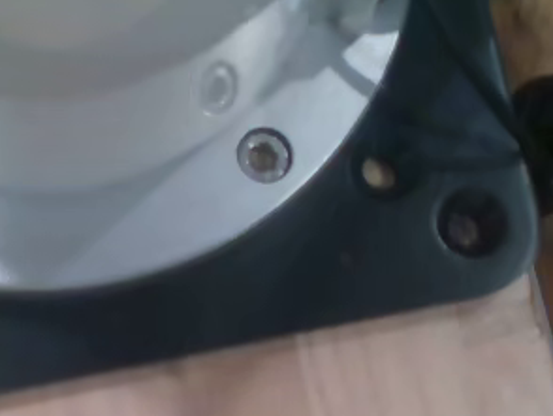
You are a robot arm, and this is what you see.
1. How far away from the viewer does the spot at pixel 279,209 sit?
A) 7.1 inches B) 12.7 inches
A)
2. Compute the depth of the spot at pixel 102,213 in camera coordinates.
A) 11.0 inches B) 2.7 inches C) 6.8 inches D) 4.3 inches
C)
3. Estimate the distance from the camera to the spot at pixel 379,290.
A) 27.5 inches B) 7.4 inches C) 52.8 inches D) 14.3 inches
B)
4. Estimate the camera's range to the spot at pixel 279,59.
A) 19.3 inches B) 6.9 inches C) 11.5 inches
B)
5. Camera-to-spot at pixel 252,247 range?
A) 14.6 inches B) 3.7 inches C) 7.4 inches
C)
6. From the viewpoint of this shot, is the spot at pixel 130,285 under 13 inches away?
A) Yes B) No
A)
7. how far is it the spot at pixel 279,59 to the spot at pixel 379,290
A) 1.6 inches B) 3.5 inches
A)
